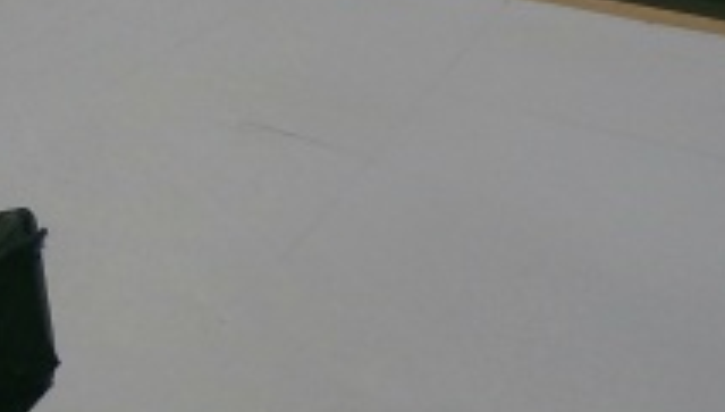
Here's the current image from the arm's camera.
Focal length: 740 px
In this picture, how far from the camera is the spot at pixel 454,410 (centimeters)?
17.1cm.

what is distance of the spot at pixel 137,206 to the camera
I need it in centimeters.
23.1cm.

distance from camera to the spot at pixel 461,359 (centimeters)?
18.5cm.

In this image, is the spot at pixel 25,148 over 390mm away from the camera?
No.

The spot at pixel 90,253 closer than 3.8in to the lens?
No.

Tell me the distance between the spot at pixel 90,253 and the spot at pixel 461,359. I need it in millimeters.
108mm.

